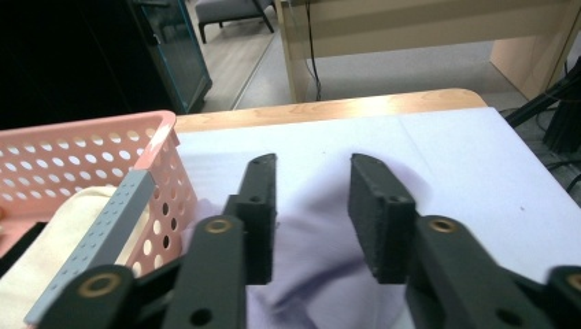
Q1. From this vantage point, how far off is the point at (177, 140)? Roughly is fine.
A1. Close to 21 cm.

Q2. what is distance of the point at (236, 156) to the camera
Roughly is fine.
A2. Maybe 30 cm.

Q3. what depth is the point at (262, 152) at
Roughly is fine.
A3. Close to 29 cm.

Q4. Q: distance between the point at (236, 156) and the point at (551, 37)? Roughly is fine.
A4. My estimate is 157 cm.

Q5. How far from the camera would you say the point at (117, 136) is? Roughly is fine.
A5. I'd estimate 22 cm.

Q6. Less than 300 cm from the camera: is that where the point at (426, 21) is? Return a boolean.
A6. True

